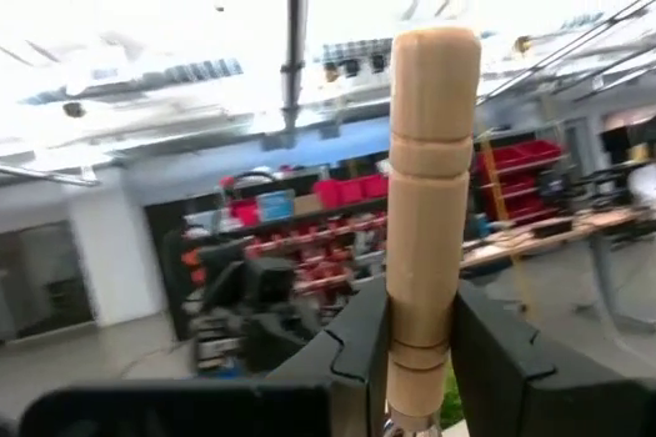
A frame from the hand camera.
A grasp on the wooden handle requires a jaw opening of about 16 mm.
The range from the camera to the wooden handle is 70 mm.
